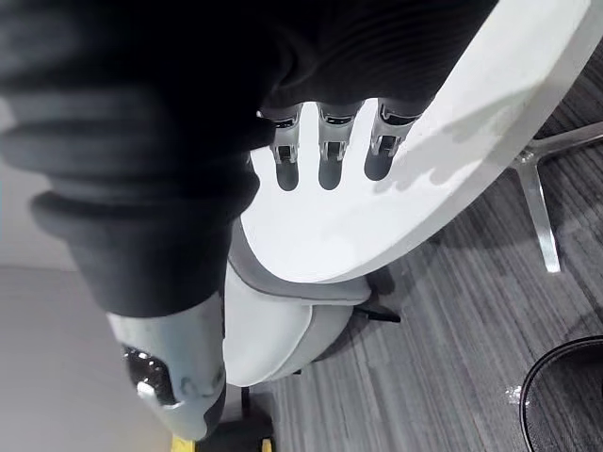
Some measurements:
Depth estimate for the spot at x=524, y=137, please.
The camera is 4.8 inches from the spot at x=524, y=137.
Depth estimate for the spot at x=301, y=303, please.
The camera is 27.0 inches from the spot at x=301, y=303.
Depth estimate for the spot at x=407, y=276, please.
The camera is 33.5 inches from the spot at x=407, y=276.
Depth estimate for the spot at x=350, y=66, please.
The camera is 2.4 inches from the spot at x=350, y=66.
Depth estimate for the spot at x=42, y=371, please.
The camera is 52.5 inches from the spot at x=42, y=371.
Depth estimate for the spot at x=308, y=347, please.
The camera is 30.7 inches from the spot at x=308, y=347.
